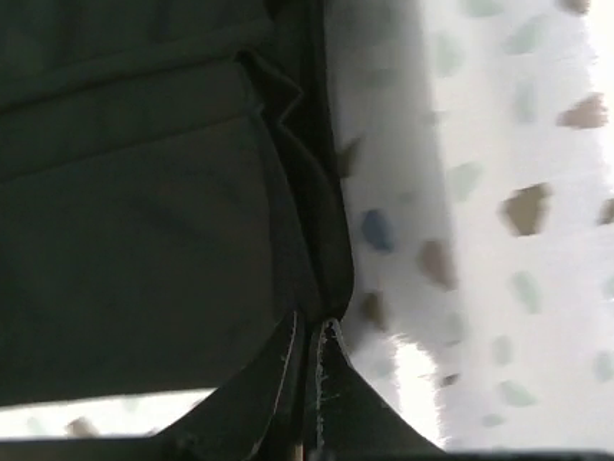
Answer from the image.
Of point (5, 420) and point (129, 161), nearest the camera position is point (129, 161).
In the real scene, point (247, 290) and point (129, 161) are separated by 7.7 centimetres, point to point.
The image puts point (299, 410) at a depth of 8.7 centimetres.
Of point (247, 290) and point (580, 78), the one in front from the camera's view is point (580, 78).
Point (69, 277) sits 26.4 centimetres from the camera.
